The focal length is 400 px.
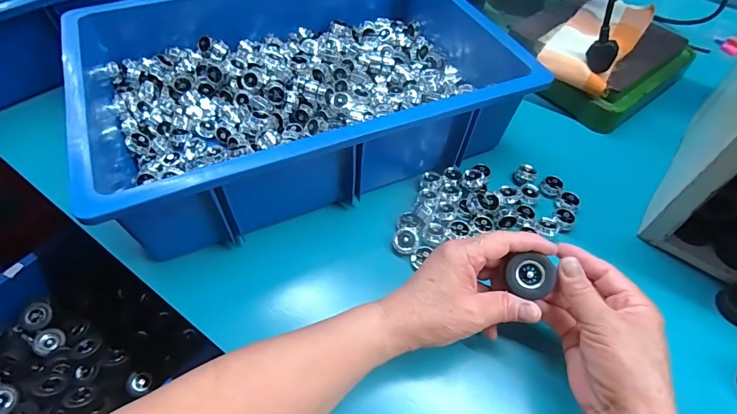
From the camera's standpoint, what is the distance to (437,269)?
0.994 feet

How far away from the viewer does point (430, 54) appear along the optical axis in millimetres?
545

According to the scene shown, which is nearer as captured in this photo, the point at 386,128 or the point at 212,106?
the point at 386,128

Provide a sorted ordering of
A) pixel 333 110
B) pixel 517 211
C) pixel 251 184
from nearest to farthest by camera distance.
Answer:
pixel 251 184, pixel 517 211, pixel 333 110

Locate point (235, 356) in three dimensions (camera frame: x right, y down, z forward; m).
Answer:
(-0.095, 0.107, 0.287)

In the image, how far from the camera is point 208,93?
0.493 metres

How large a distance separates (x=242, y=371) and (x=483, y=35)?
443 mm

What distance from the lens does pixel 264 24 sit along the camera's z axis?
0.563 meters

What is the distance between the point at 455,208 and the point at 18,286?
586 millimetres

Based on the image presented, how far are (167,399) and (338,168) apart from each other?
22.4 centimetres

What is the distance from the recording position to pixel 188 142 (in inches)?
17.87

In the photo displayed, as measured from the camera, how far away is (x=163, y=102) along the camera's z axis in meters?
0.464

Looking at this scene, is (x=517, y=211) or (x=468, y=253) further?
(x=517, y=211)

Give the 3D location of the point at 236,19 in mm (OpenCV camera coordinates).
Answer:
(-183, -260, 555)

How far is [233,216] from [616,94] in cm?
48.9

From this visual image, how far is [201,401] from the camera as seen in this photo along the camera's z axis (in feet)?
0.843

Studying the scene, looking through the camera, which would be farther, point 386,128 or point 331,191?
point 331,191

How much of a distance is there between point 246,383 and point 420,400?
0.473 feet

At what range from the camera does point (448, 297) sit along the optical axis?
0.296 m

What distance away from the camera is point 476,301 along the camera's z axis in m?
0.302

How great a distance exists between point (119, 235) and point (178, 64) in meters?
0.243

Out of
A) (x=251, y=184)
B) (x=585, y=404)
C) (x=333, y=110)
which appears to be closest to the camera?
(x=585, y=404)

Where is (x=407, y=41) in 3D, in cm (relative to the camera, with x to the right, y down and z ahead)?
(5.4, -23.4, 56.6)
